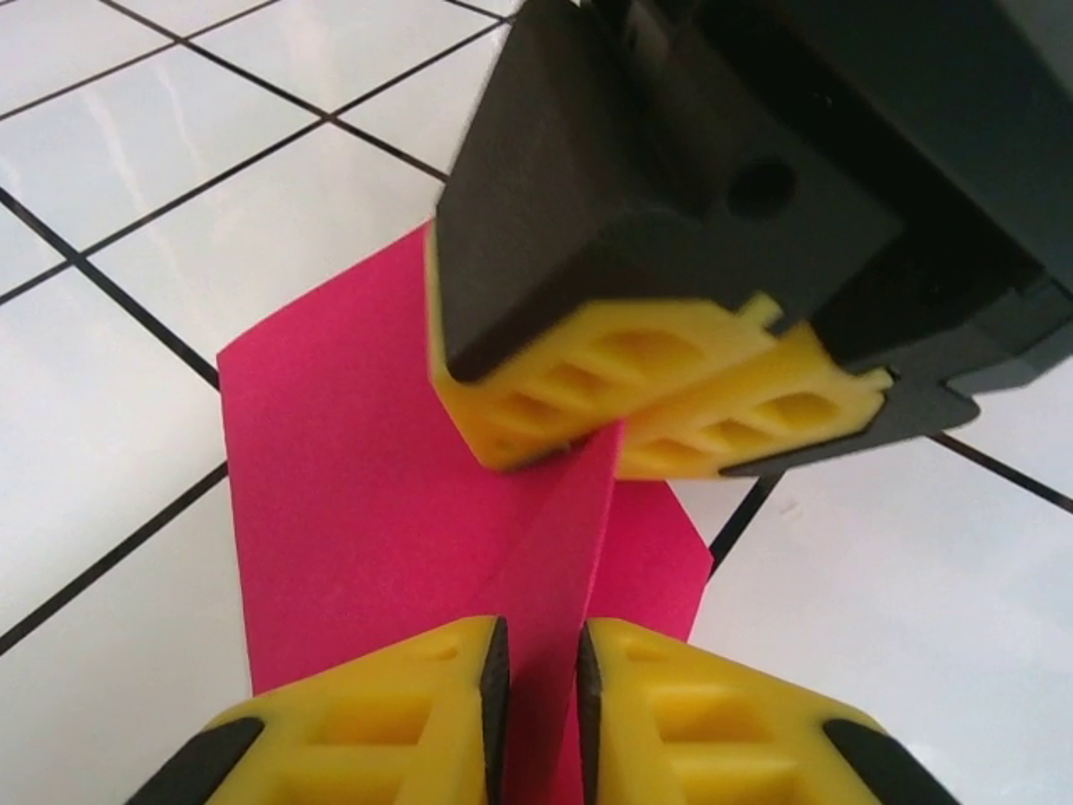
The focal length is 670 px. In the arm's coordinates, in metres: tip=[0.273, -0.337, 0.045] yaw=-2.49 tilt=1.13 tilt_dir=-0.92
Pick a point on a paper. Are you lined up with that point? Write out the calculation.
Paper: pixel (374, 532)
Spot straight below the gripper: (543, 648)
Offset right in the image ≈ -0.035 m
Offset up in the image ≈ 0.034 m
Image right, in the arm's axes = (cos(yaw), sin(yaw)) = (cos(-2.49), sin(-2.49)) = (-0.795, -0.606)
Image up, in the arm's axes = (-sin(yaw), cos(yaw)) = (0.606, -0.795)
Move = offset right · image right + offset up · image up = -0.035 · (-0.795, -0.606) + 0.034 · (0.606, -0.795) = (0.048, -0.006) m
Target = tip + move = (0.273, -0.337) + (0.048, -0.006) = (0.321, -0.343) m
Distance to move = √(0.048² + (-0.006)²) = 0.048 m
Lined up (within 0.02 m)? 0.048 ≥ 0.02, so no
